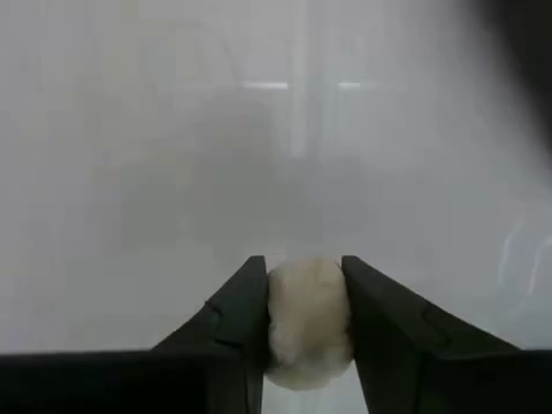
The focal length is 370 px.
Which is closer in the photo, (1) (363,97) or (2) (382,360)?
(2) (382,360)

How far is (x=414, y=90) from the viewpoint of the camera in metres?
0.15

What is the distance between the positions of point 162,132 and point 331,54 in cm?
7.1

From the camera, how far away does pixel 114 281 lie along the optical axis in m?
0.15

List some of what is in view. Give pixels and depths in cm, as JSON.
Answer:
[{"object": "pale garlic bulb", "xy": [305, 328], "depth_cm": 8.5}]

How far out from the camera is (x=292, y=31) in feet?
0.46

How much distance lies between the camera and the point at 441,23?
0.14 m

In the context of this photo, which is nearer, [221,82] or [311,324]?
[311,324]

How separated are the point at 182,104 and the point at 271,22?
45 mm

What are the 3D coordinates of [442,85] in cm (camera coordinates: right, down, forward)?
(6.7, -4.9, 15.0)

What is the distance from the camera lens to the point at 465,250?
0.17m

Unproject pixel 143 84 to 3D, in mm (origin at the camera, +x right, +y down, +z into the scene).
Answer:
(-49, -45, 136)

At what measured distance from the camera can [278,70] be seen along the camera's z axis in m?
0.14

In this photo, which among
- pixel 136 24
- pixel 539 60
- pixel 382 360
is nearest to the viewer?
pixel 382 360

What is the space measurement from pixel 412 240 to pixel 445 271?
0.02 m

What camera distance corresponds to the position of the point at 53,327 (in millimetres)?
150

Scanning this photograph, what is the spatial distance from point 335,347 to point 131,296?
0.10 metres

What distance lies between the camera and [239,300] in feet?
0.25
